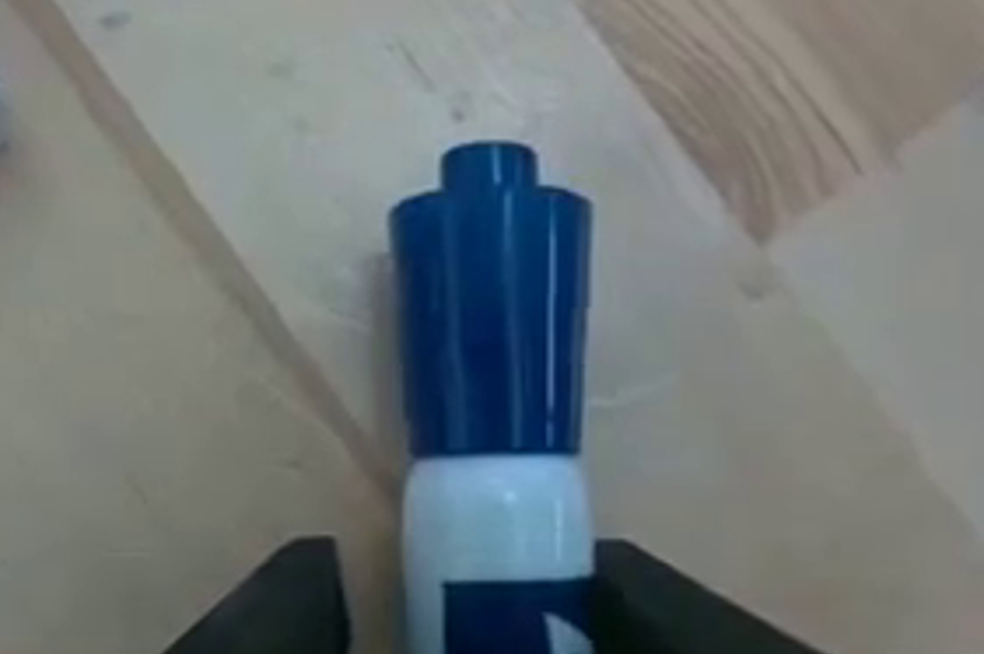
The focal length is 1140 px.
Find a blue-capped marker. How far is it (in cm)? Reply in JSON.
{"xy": [495, 236], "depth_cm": 9.2}
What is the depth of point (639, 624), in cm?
8.7
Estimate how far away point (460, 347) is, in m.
0.092
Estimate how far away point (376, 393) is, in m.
0.101
